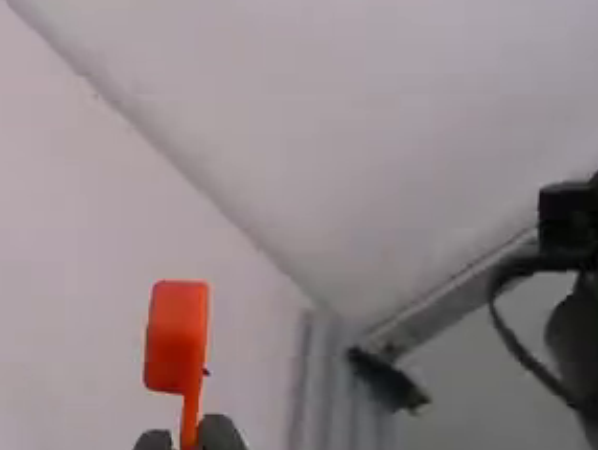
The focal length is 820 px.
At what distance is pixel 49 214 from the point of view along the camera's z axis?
2.392ft

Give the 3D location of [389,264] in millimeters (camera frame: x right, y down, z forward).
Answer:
(106, 47, 1022)

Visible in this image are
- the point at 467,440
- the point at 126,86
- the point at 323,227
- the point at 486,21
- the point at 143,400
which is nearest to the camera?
the point at 143,400

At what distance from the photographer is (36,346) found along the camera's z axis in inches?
24.48

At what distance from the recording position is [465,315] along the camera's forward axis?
102.4 centimetres

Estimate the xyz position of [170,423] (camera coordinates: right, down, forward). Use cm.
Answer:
(-11.0, 16.8, 69.6)

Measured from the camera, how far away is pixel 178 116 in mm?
952

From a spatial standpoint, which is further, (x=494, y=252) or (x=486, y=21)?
(x=494, y=252)

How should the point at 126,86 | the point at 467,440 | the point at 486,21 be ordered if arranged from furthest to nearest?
the point at 467,440 > the point at 126,86 > the point at 486,21

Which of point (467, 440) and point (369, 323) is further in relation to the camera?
point (467, 440)

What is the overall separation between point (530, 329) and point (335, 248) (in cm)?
25.2

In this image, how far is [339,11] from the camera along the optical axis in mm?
878

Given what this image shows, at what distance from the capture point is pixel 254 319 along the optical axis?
910 millimetres

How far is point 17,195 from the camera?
0.711m

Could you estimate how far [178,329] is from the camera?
89mm

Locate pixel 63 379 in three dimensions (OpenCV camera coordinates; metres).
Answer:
(-0.183, 0.120, 0.624)

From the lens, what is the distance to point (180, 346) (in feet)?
0.294

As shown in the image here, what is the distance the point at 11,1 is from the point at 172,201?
0.985ft

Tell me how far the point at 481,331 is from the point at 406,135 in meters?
0.279

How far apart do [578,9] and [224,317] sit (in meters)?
0.479

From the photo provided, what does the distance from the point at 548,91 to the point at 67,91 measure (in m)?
0.522

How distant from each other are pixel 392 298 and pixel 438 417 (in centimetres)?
19.6

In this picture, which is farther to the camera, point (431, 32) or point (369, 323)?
point (369, 323)
